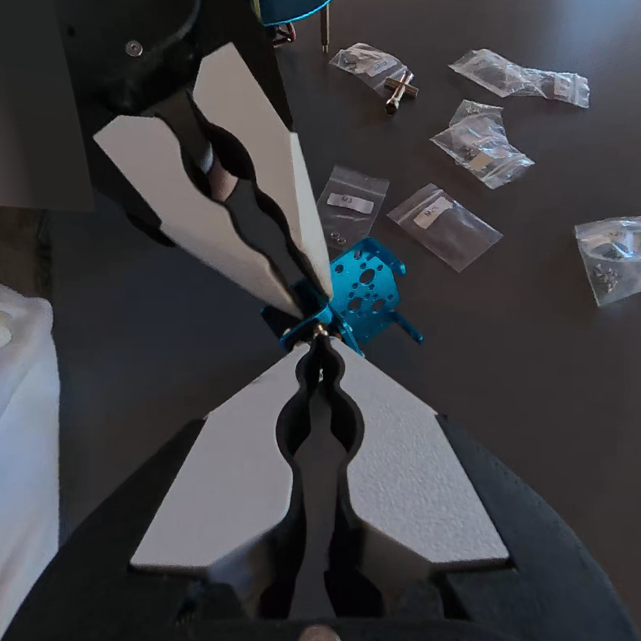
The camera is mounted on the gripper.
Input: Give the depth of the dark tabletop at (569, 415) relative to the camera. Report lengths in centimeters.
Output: 19.1 centimeters
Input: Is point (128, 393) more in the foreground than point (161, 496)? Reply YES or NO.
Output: NO
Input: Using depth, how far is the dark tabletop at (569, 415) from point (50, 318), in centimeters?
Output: 27.8 centimeters
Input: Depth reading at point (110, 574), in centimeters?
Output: 5.8 centimeters
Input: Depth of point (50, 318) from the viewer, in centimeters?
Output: 22.1 centimeters
